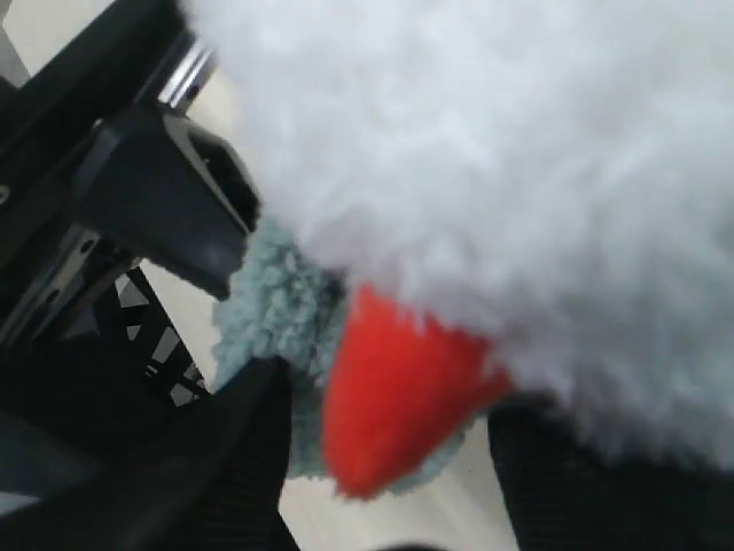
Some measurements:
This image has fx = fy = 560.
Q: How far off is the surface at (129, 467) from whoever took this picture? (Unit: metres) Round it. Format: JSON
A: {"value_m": 0.07}
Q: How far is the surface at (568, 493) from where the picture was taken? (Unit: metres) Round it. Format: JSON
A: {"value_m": 0.08}
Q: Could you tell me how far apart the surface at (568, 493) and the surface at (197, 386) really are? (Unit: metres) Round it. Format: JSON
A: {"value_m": 0.45}
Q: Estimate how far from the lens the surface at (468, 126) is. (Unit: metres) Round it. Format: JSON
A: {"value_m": 0.06}
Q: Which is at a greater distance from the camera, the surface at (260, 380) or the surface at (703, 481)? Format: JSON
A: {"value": "surface at (260, 380)"}
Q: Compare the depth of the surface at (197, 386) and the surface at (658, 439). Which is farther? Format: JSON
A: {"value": "surface at (197, 386)"}
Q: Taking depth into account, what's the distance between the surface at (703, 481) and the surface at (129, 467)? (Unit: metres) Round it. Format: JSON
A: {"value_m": 0.07}
